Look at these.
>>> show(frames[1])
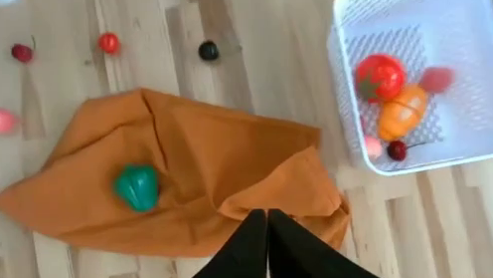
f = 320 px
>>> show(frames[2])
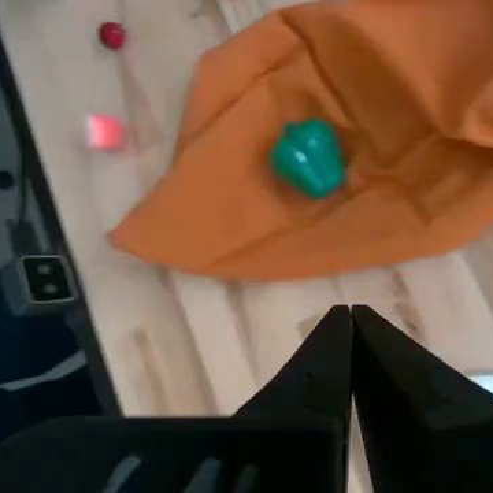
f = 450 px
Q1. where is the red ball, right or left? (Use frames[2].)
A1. Left.

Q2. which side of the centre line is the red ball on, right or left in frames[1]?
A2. Right.

